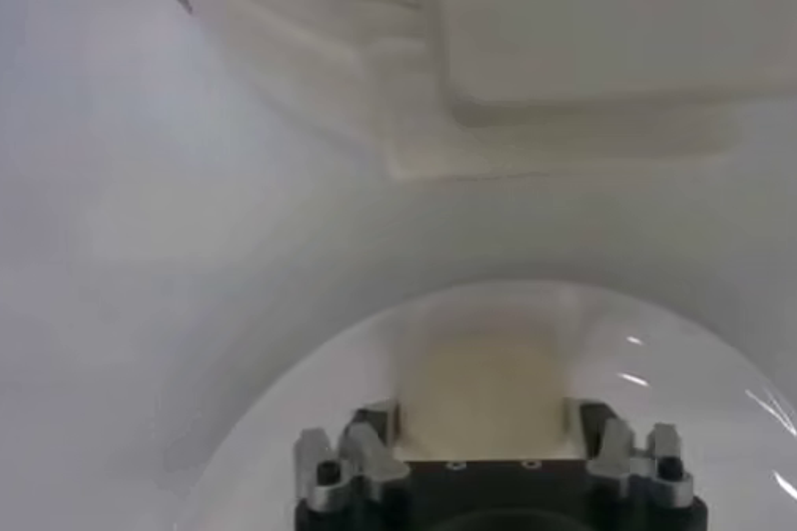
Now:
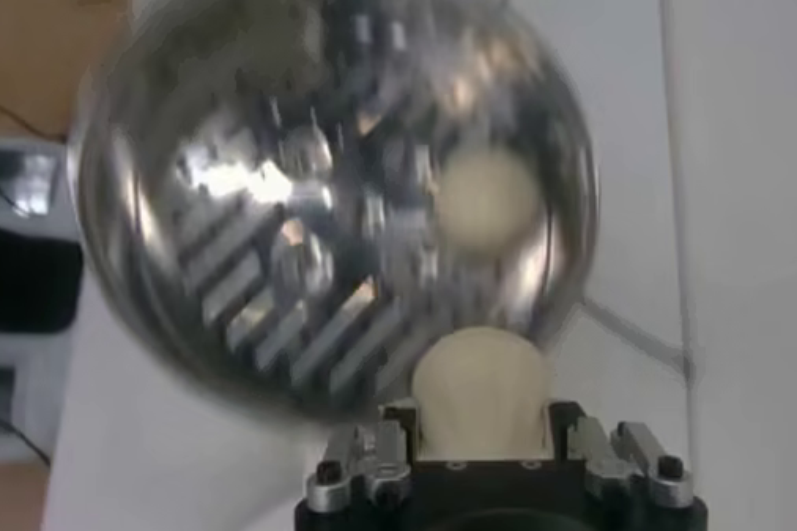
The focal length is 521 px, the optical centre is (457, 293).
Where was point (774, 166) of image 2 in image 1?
out of view
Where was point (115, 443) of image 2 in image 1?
[51, 279]
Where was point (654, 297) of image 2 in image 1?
out of view
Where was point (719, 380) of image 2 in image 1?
out of view
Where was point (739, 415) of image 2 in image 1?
out of view
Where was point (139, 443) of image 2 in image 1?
[93, 279]
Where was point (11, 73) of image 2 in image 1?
out of view
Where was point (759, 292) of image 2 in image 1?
out of view
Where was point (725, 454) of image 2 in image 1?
out of view
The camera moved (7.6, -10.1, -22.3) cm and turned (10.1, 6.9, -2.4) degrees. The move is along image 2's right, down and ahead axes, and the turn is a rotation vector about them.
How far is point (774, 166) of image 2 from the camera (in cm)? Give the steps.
In image 1: out of view, so can't triangulate
Depth: about 59.7 cm
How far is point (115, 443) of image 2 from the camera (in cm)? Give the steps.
In image 1: (51, 279)
Lens distortion: small
Without the rotation = (51, 279) rotated by (-10.1, -6.9, 2.4) degrees = (-66, 355)
Shift in x = -66 - 115 = -181 px
Pixels from centre = -66 - 457 = -523 px
Depth = (focal length * move right - pixels from centre * move ahead) / shift = (521 * 7.6 - (-523) * (-22.3)) / (-181) = (3959.6 - 11662.9) / (-181) = -7703.3 / (-181) = 42.6 cm
